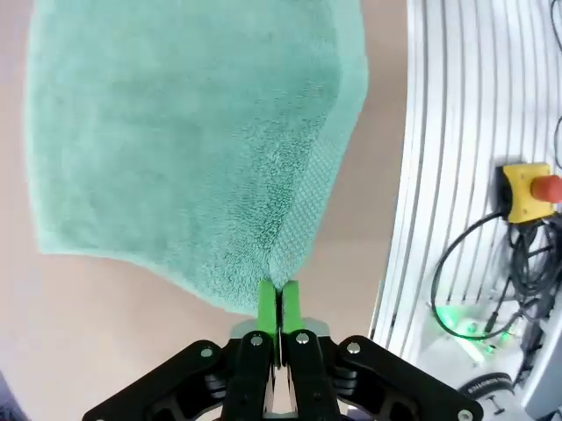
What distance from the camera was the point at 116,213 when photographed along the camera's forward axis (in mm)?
267

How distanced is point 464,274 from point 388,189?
0.279 m

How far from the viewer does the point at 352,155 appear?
0.262m

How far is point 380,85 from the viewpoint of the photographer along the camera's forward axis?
24.5 centimetres

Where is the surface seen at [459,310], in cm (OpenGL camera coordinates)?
(29.0, -15.0, -44.4)

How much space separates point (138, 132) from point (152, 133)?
14mm

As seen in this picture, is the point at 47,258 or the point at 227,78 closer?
the point at 227,78

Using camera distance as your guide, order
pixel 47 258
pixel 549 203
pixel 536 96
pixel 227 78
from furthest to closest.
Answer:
1. pixel 536 96
2. pixel 549 203
3. pixel 47 258
4. pixel 227 78

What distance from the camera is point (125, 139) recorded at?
24.6cm

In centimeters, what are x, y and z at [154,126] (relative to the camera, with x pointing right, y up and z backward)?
(-10.3, 7.4, -24.1)

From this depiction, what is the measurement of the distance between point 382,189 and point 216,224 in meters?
0.144

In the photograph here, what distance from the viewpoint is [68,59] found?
0.743ft

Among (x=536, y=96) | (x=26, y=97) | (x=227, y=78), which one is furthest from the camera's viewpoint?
(x=536, y=96)

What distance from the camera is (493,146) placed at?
1.262ft

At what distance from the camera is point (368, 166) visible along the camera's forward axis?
264 millimetres

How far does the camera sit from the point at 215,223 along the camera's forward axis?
250 millimetres

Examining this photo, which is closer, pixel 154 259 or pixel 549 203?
pixel 154 259

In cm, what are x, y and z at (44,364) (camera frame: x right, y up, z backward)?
(-36.0, -22.5, -35.2)

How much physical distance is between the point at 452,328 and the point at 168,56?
0.527 metres

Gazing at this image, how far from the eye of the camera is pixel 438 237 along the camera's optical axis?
422 mm

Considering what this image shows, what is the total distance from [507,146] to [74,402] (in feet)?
2.565

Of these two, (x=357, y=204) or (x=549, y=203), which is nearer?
(x=357, y=204)

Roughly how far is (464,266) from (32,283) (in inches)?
24.04
